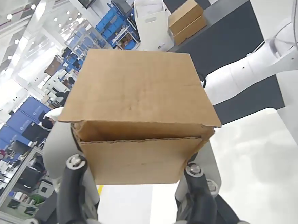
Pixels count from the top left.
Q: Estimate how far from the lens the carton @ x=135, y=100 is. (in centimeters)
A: Looks like 9.0 centimeters.
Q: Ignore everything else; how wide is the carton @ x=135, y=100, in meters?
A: Somewhere near 0.083 meters.
